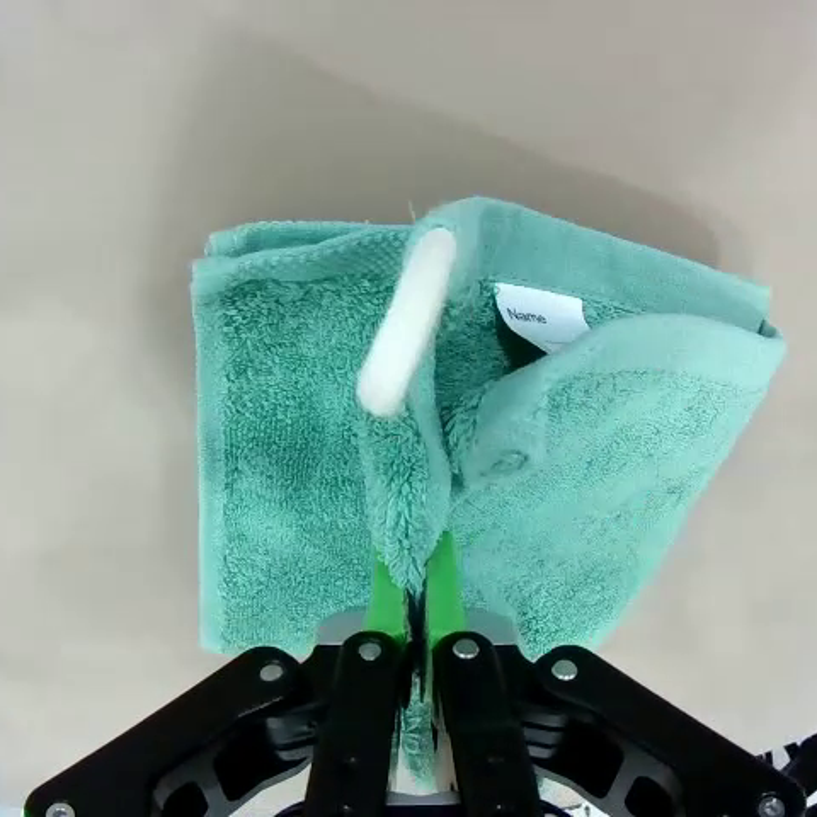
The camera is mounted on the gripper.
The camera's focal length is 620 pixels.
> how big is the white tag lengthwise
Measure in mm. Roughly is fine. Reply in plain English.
The object referred to as the white tag is roughly 25 millimetres long.
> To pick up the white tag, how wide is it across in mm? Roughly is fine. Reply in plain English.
The breadth of the white tag is about 14 millimetres.
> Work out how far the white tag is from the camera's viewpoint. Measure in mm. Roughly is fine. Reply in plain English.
The camera sees the white tag at a depth of 162 millimetres.
